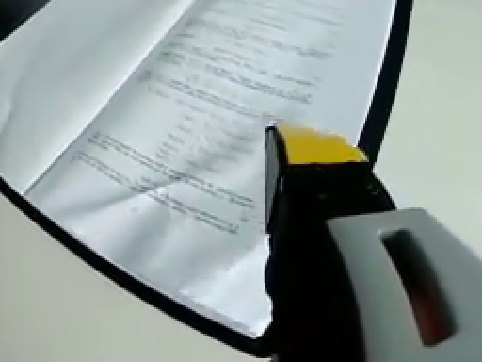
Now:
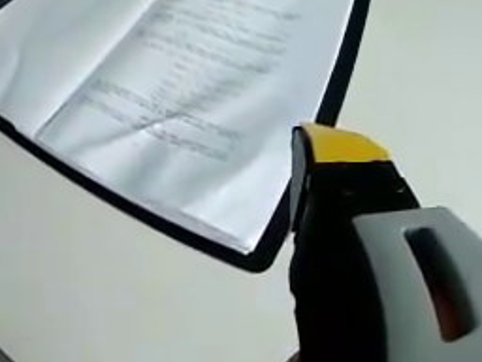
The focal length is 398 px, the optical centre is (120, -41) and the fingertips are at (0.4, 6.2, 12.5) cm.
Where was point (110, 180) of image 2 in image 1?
[105, 249]
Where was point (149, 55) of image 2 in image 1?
[154, 104]
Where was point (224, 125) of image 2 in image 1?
[238, 190]
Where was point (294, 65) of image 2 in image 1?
[322, 112]
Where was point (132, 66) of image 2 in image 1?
[135, 117]
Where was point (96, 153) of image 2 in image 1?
[91, 218]
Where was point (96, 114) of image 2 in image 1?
[93, 172]
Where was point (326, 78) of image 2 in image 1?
[359, 127]
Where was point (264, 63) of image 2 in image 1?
[286, 112]
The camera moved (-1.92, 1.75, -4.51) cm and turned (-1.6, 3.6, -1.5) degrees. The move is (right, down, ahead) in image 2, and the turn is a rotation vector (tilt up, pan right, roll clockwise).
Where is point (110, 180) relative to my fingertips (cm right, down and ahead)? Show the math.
Match in image 1: (105, 249)
Lens distortion: too large to triangulate
Depth by eye ≈ 24.0 cm
Right of the camera ≈ -0.7 cm
Down from the camera ≈ 14.9 cm
Offset = (right, down, depth) − fingertips = (-0.7, 14.9, 24.0) − (0.4, 6.2, 12.5) = (-1.1, 8.7, 11.5) cm
Between the fingers? no
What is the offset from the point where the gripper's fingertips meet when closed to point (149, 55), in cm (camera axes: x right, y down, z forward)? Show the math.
Match in image 1: (154, 104)
Lens distortion: too large to triangulate
Depth by eye ≈ 33.0 cm
Right of the camera ≈ 2.5 cm
Down from the camera ≈ 8.2 cm
Offset = (right, down, depth) − fingertips = (2.5, 8.2, 33.0) − (0.4, 6.2, 12.5) = (2.1, 2.0, 20.5) cm
Between the fingers? no
